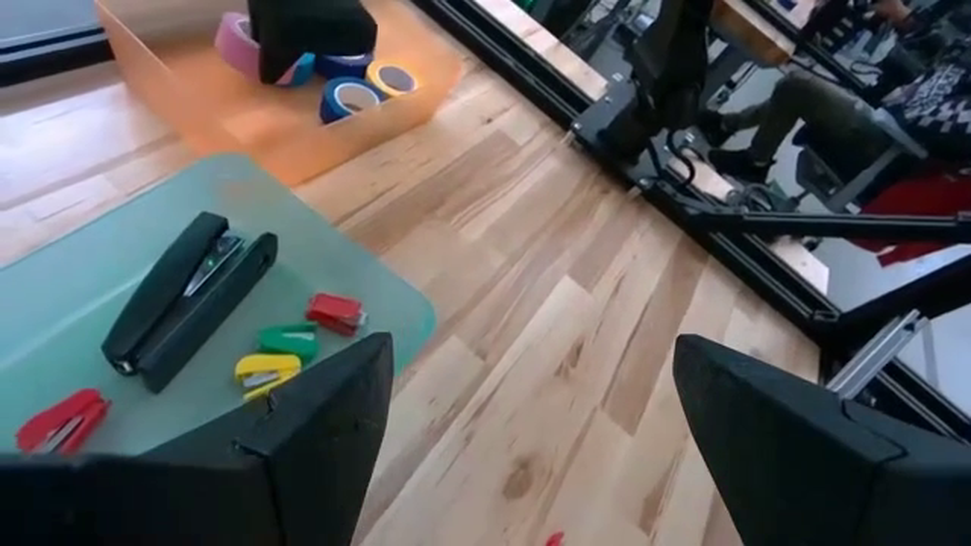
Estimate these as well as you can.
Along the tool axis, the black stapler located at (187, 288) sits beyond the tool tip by 19.4 centimeters.
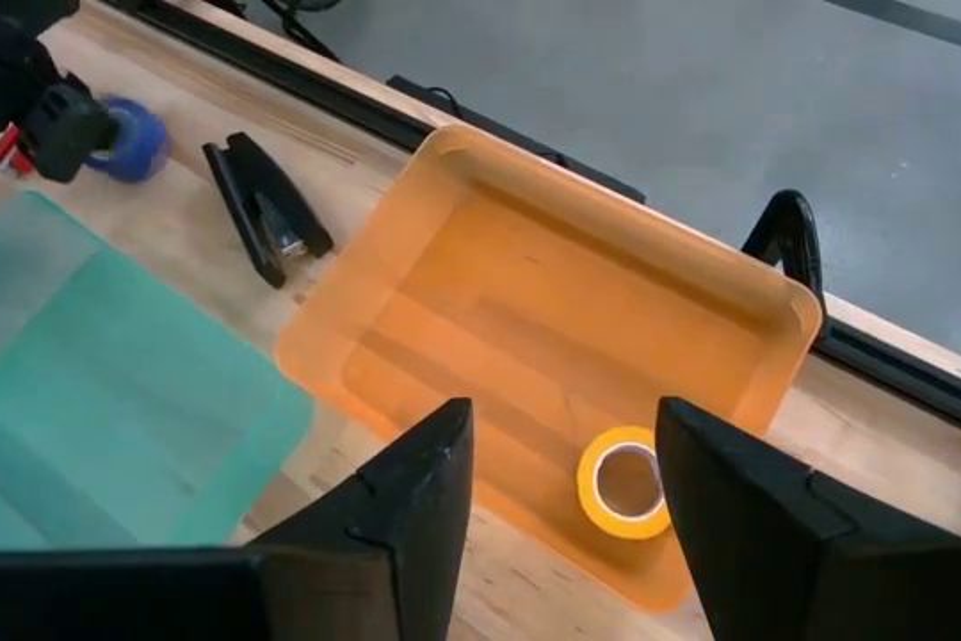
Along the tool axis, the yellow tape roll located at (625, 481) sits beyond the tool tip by 19.4 centimeters.
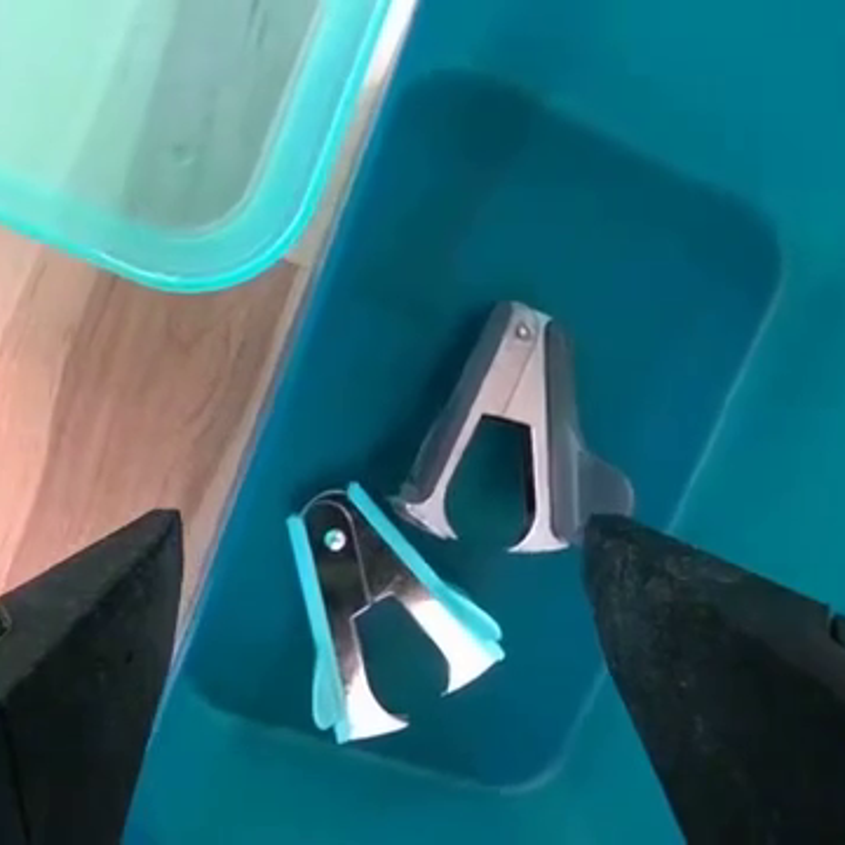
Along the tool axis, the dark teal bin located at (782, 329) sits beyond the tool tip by 9.0 centimeters.
